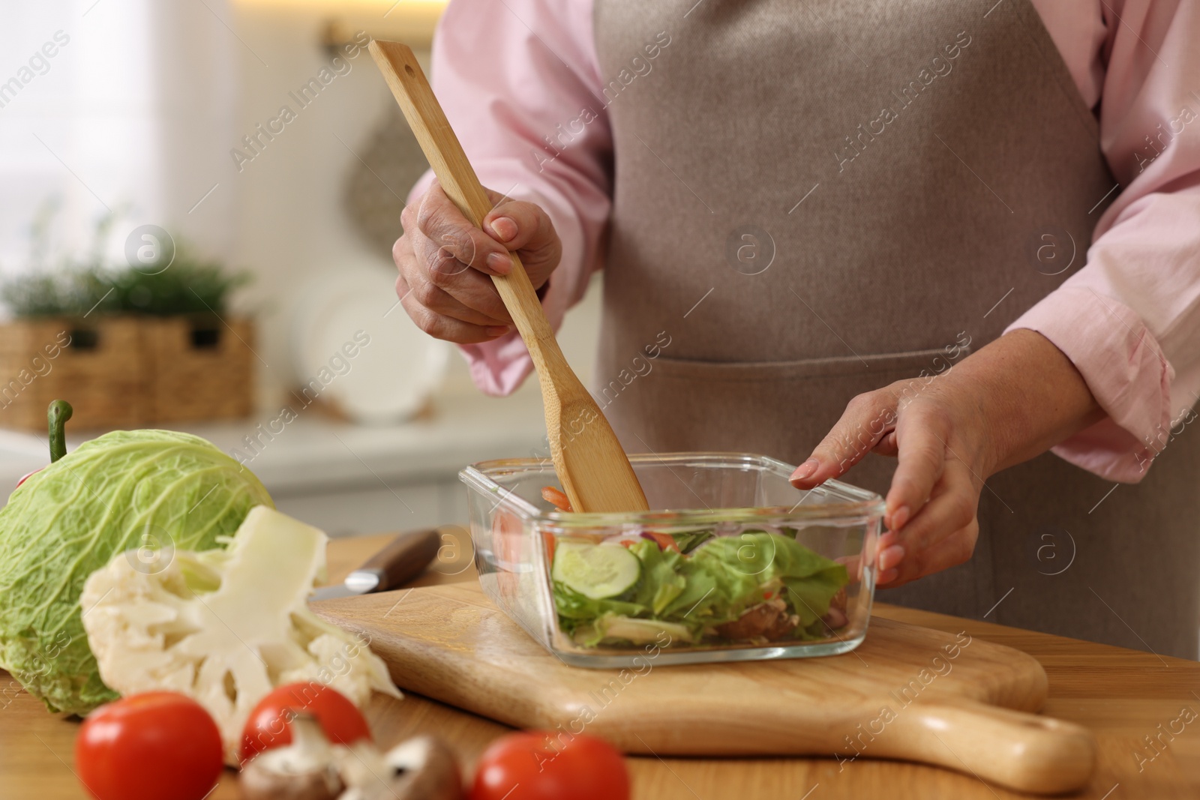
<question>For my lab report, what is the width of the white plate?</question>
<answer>21.6 cm</answer>
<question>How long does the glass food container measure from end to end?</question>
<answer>It's about 19.6 cm long.</answer>
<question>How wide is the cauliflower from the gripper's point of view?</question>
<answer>Something like 13.9 cm.</answer>
